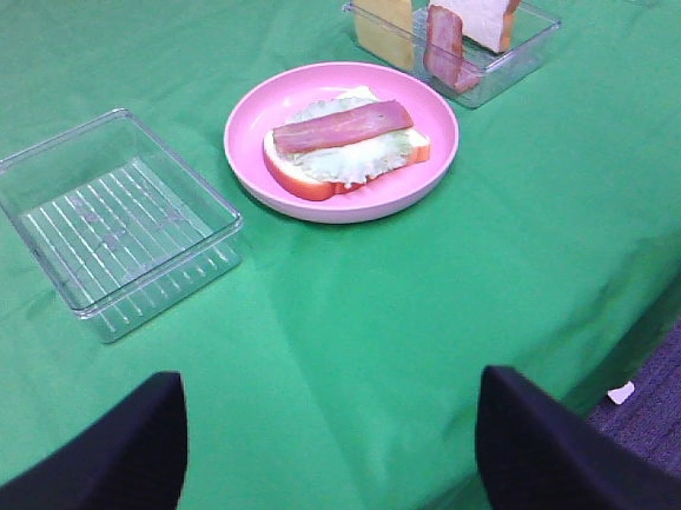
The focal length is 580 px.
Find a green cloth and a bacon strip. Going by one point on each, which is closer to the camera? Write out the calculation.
Green cloth: at (332, 358), depth ≈ 40.7 cm
Bacon strip: at (350, 126), depth ≈ 52.4 cm
Depths: 40.7 < 52.4
Closer: green cloth
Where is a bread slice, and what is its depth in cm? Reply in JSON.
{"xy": [497, 24], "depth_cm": 62.7}
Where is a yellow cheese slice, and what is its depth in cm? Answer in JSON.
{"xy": [382, 40], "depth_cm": 63.2}
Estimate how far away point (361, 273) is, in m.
0.455
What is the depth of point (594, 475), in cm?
7.8
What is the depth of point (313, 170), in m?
0.497
